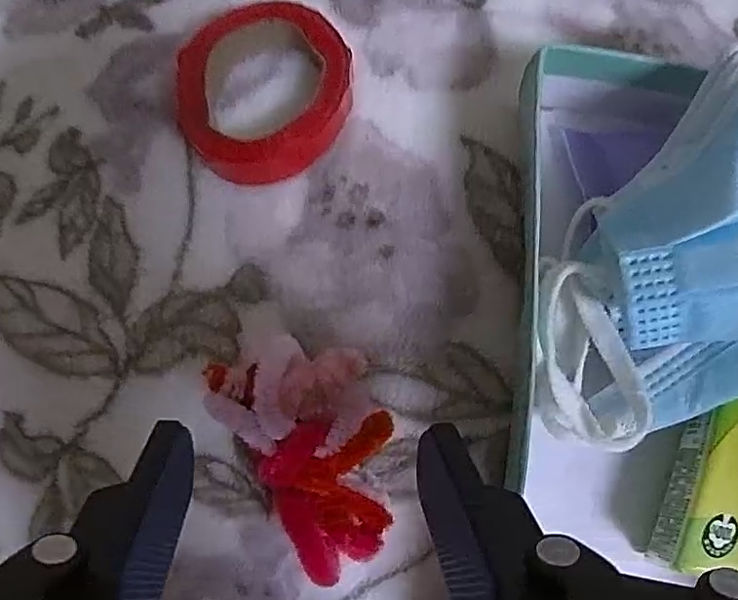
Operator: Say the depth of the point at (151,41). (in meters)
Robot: 0.185 meters
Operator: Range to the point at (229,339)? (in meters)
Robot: 0.162 meters
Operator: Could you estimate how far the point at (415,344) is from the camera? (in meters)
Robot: 0.161 meters
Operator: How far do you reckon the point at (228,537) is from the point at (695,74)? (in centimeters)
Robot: 18.3 centimeters
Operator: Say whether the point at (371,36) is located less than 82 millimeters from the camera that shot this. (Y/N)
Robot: N
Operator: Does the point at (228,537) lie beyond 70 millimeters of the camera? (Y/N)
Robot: Y
